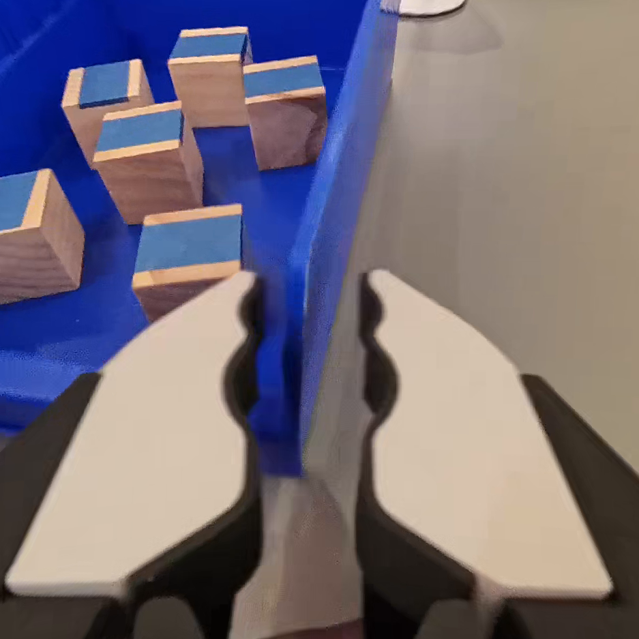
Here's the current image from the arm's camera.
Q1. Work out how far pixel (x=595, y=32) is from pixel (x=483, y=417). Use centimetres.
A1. About 37.5 cm, straight-line.

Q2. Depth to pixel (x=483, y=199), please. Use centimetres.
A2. Approximately 26.9 cm.

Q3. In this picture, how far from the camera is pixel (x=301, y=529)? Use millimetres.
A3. I'd say 177 mm.

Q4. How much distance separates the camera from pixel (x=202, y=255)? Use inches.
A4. Its depth is about 7.8 in.

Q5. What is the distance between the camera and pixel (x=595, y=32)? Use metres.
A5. The camera is 0.360 m from pixel (x=595, y=32).

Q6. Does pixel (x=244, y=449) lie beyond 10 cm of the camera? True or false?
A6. False.

